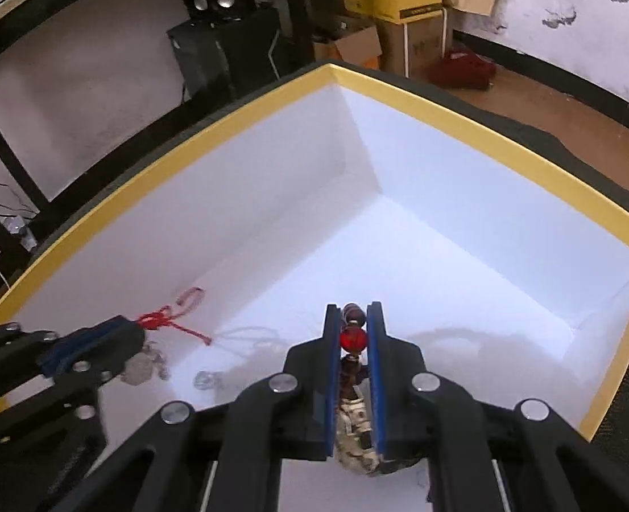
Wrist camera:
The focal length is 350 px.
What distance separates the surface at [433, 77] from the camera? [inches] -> around 45.3 inches
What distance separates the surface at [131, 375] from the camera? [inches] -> around 6.5 inches
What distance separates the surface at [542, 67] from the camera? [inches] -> around 41.5 inches
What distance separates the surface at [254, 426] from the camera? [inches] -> around 2.7 inches
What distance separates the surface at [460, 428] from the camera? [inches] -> around 2.5 inches
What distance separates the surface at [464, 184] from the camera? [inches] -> around 7.7 inches
